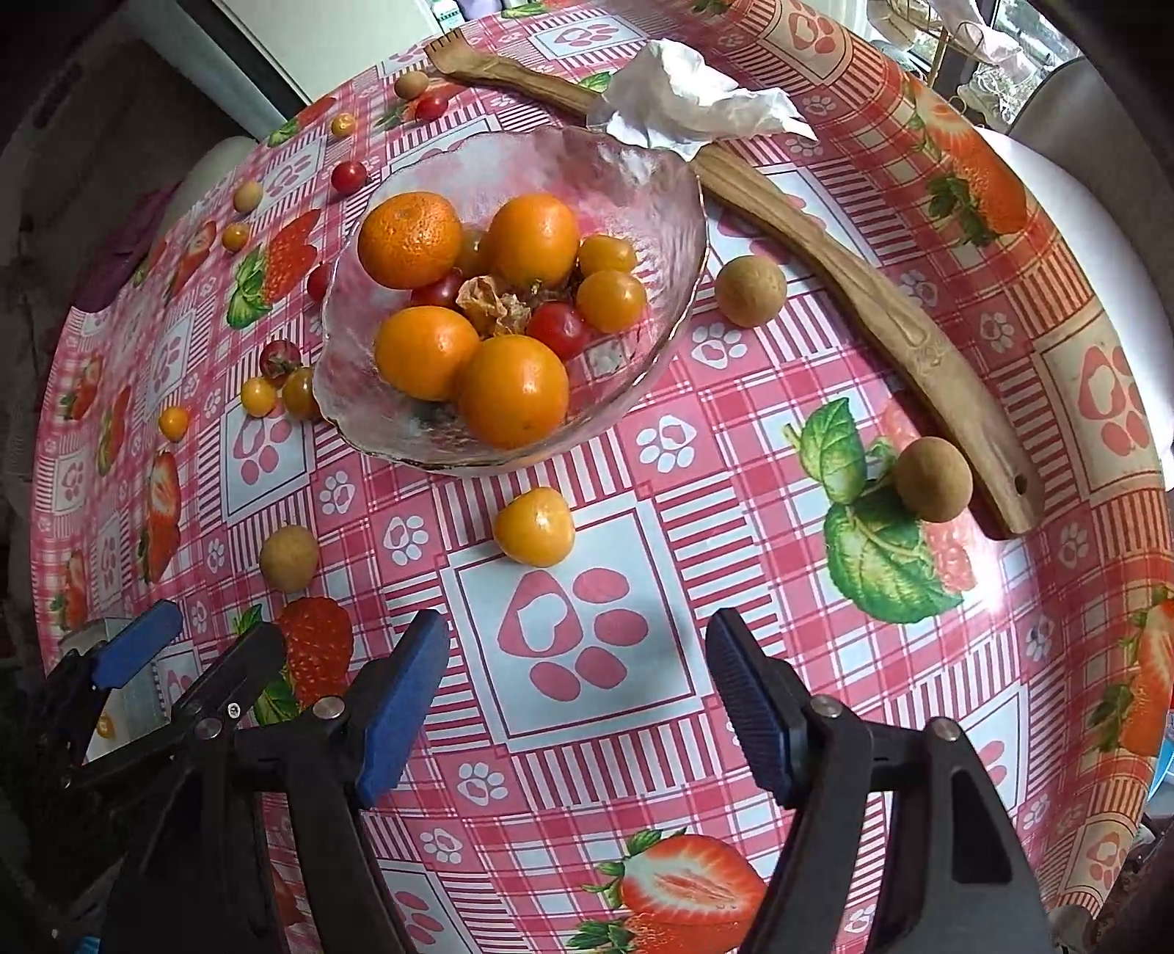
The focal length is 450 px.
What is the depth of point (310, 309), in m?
0.192
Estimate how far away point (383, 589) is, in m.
0.156
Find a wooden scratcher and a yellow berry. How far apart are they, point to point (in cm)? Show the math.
Wooden scratcher: at (866, 294), depth ≈ 12.7 cm
Yellow berry: at (534, 527), depth ≈ 12.8 cm
Offset across the image ≈ 14.4 cm
Depth offset = 12.8 - 12.7 = 0.1 cm
Straight-line distance = √(offset across the image² + depth offset²) = √(14.4² + 0.1²) = 14.4 cm
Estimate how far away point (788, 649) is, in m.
0.125
